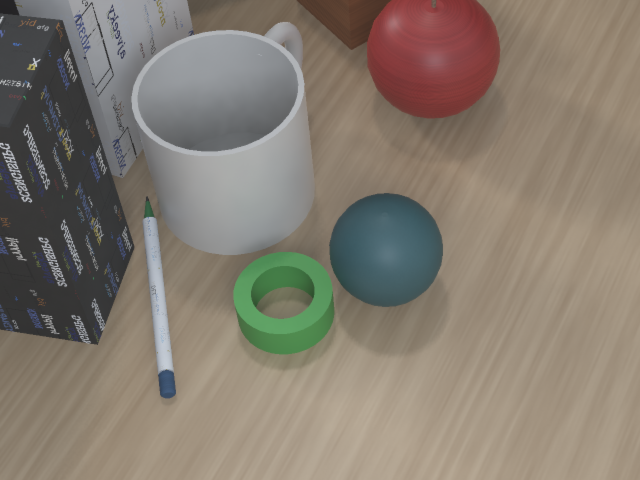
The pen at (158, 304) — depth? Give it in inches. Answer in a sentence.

The depth is 23.7 inches.

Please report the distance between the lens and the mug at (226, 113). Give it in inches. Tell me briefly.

26.1 inches from the camera.

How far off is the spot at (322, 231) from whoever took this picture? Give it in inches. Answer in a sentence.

It's roughly 25.0 inches from the lens.

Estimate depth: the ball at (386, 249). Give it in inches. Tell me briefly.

About 22.1 inches from the camera.

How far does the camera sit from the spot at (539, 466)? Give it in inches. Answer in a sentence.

It's roughly 21.4 inches from the lens.

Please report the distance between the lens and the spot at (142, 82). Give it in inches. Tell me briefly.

23.6 inches or so.

